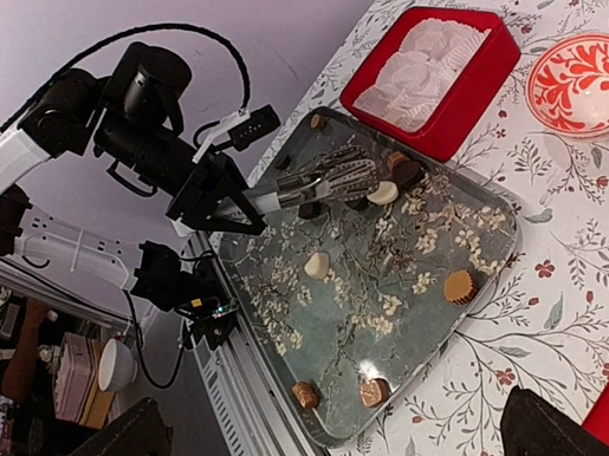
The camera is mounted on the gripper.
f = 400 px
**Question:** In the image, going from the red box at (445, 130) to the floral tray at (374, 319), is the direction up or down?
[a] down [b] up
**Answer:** a

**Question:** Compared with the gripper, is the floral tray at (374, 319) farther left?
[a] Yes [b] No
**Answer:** b

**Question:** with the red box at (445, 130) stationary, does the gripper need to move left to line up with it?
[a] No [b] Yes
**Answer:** a

